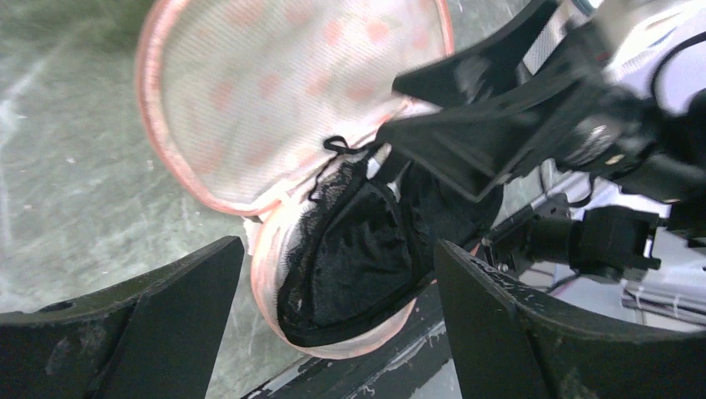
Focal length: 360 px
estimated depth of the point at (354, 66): 33 centimetres
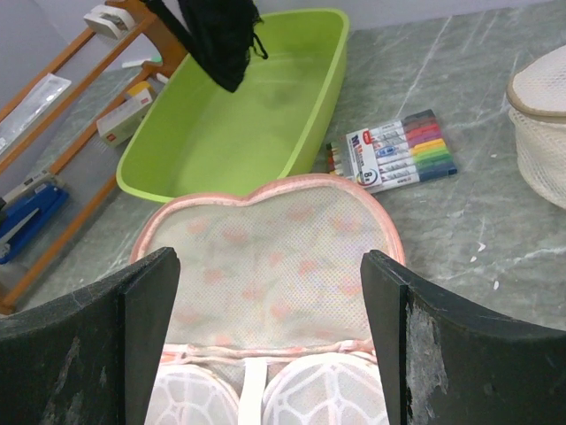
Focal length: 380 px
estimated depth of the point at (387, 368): 11 centimetres
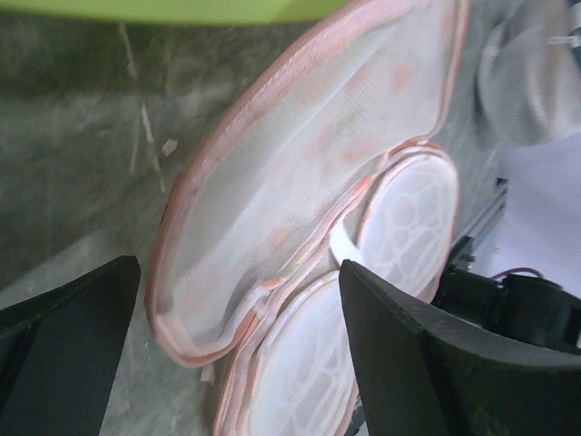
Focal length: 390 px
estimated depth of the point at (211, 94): 19 centimetres
